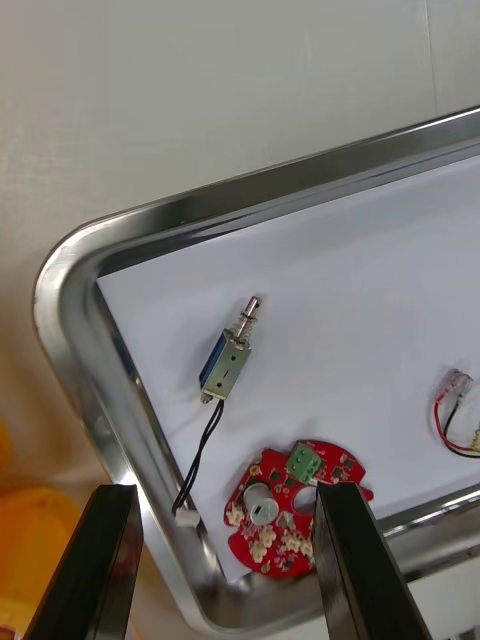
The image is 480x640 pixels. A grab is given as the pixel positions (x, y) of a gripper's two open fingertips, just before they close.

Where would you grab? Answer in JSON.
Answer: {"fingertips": [[200, 326], [263, 356]]}

